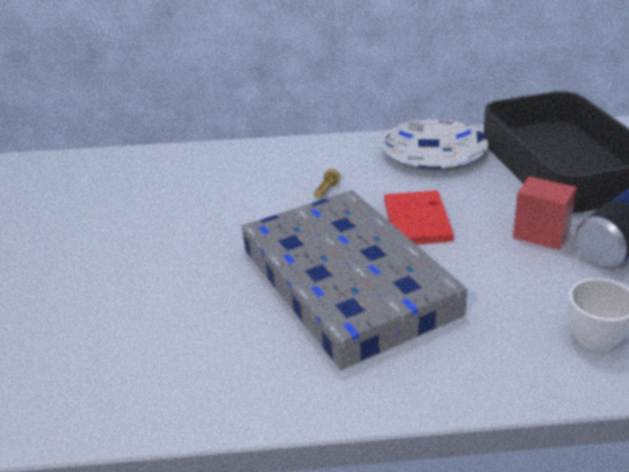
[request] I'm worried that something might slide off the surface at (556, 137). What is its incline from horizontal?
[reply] 0°
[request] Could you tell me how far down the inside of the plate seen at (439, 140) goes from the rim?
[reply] 1.1 centimetres
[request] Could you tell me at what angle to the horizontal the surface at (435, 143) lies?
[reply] 0°
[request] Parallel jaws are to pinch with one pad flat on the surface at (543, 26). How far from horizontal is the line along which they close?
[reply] 0°
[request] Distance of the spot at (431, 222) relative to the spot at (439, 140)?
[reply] 19.9 centimetres
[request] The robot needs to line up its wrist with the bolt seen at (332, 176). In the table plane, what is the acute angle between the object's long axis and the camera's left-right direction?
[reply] 66°
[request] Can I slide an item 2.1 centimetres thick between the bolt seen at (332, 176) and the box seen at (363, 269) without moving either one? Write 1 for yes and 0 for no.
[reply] 1
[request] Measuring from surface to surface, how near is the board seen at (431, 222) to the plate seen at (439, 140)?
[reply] 4.3 centimetres
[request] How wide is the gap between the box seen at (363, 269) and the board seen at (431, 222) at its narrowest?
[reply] 0.5 centimetres
